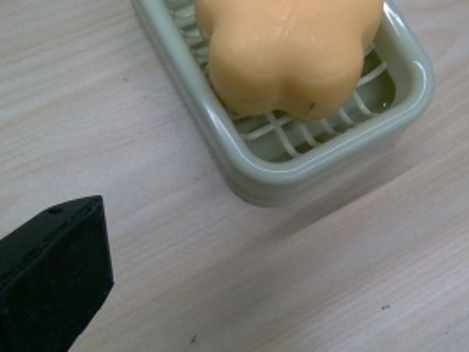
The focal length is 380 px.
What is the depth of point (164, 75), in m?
0.166
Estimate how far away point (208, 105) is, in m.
0.129
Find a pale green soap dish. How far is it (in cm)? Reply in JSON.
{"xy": [279, 152], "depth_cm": 14.4}
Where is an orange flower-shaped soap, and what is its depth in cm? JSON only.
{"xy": [288, 44], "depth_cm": 11.6}
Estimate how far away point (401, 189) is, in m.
0.163
